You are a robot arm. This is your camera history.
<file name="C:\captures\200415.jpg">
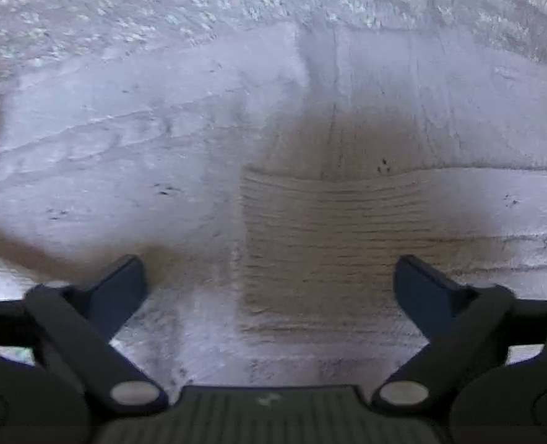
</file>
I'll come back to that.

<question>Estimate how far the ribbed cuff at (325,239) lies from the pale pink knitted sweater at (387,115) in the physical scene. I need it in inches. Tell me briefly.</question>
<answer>Around 3.4 inches.</answer>
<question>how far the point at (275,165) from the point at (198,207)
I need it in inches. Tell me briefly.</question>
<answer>Around 1.6 inches, point to point.</answer>
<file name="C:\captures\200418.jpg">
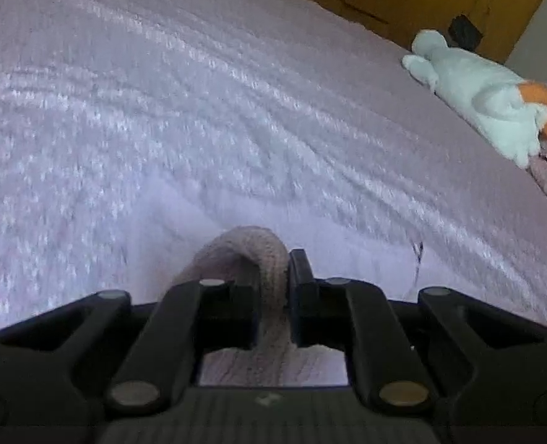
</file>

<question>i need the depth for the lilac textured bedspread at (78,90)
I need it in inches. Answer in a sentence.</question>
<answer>That's 17.8 inches.</answer>
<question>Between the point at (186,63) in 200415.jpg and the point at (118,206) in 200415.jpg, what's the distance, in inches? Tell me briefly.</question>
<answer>3.8 inches</answer>
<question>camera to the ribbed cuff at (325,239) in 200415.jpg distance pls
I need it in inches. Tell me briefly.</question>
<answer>Looks like 7.4 inches.</answer>
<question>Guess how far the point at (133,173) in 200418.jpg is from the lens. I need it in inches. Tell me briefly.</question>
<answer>Close to 16.1 inches.</answer>
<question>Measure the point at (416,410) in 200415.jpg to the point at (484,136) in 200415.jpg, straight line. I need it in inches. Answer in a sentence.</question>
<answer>My estimate is 8.2 inches.</answer>
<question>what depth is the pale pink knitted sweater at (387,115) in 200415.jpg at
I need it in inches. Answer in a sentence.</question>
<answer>It's 9.2 inches away.</answer>
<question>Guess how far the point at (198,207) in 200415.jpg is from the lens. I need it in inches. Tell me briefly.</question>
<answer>7.5 inches or so.</answer>
